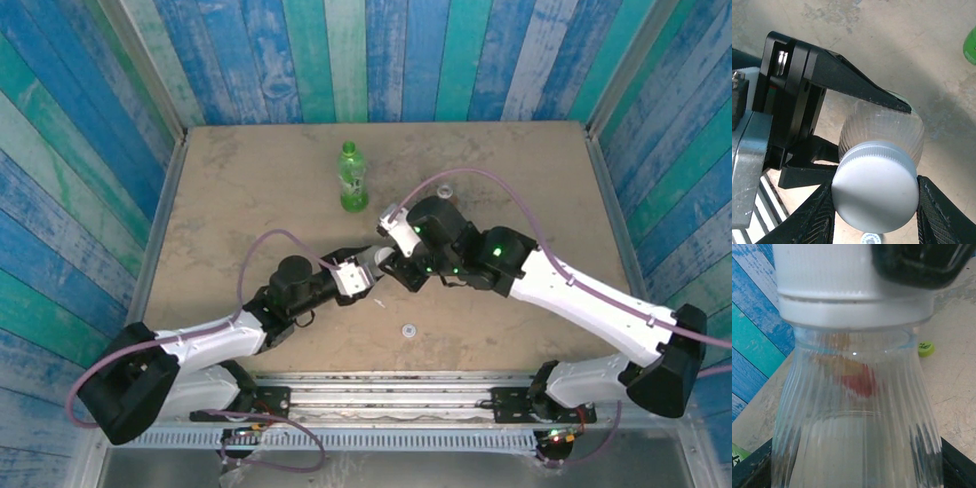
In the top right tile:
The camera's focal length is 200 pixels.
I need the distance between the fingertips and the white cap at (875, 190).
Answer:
1.3 centimeters
